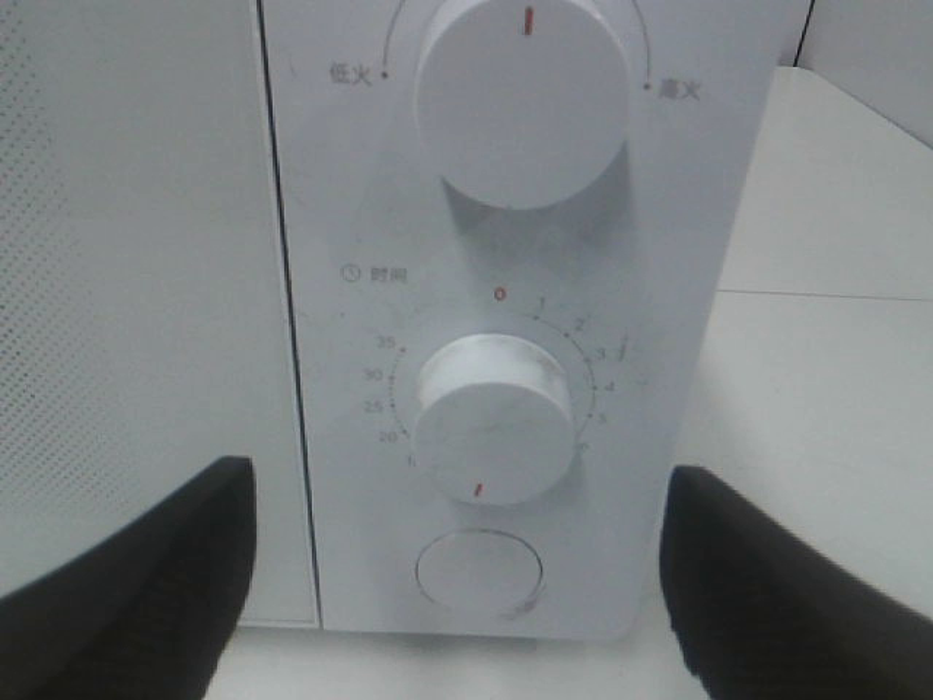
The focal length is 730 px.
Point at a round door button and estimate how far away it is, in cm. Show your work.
Location: (480, 570)
Edge pixels: (417, 565), (541, 578)
Apparent size = √((541 - 417)² + (578 - 565)²) = 125 px
Actual size ≈ 3.5 cm
Distance = focal length × actual size / apparent size = 730 × 3.5 / 125 = 20.4 cm
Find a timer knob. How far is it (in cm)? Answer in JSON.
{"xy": [494, 417], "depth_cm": 15.5}
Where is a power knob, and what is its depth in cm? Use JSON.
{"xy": [525, 95], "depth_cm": 12.2}
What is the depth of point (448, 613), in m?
0.214
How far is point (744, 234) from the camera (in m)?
0.512
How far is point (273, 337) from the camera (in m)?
0.166
